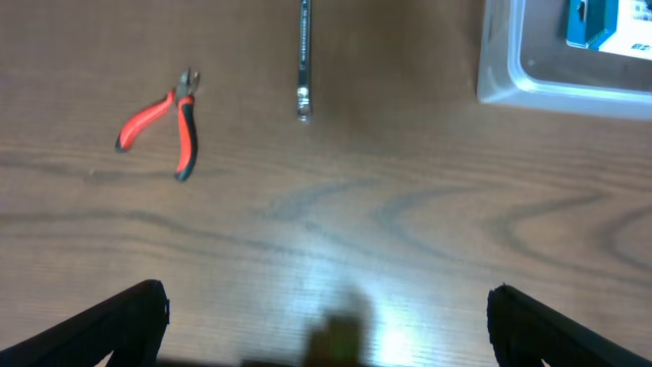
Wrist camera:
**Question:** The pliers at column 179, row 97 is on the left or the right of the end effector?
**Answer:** Left.

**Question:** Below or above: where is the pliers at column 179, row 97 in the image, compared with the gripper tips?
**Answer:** Above.

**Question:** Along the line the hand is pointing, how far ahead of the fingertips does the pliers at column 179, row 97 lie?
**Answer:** ~263 millimetres.

